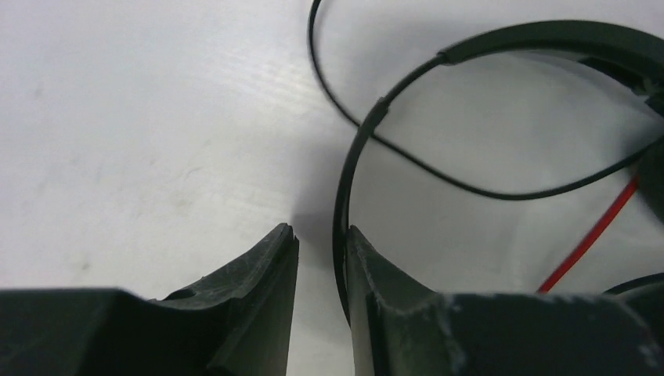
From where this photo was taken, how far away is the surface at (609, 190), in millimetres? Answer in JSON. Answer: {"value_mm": 133}
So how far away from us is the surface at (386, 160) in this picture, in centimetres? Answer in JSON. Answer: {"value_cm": 14.1}
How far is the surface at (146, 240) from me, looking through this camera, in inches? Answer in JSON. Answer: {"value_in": 6.5}
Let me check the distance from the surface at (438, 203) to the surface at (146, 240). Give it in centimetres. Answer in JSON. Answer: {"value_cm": 14.0}
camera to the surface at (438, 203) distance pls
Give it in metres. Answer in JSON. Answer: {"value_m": 0.143}
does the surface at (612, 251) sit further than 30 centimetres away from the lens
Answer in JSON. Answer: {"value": false}
